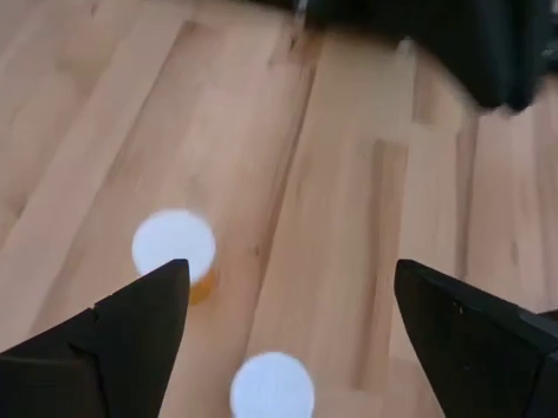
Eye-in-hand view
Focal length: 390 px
> How far ahead of your fingertips is the white-capped orange bottle at (173,247), counting only the way the gripper faces?
9 cm
> I need to line up with the white-capped orange bottle at (173,247). How far sideways?
left 6 cm
